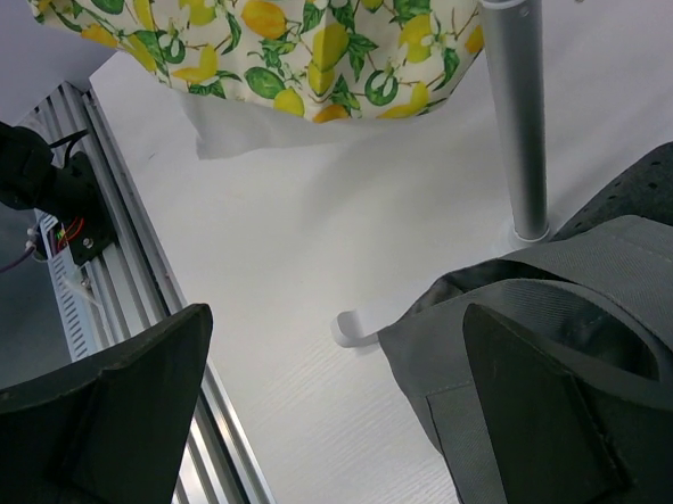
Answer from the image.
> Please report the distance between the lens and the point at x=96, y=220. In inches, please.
24.3
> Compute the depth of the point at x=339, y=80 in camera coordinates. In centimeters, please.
24.5
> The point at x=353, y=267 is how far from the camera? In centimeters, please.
44.4
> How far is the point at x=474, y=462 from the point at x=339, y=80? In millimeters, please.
207
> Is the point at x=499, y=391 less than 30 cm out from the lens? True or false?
True.
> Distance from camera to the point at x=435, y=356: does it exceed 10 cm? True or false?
True.
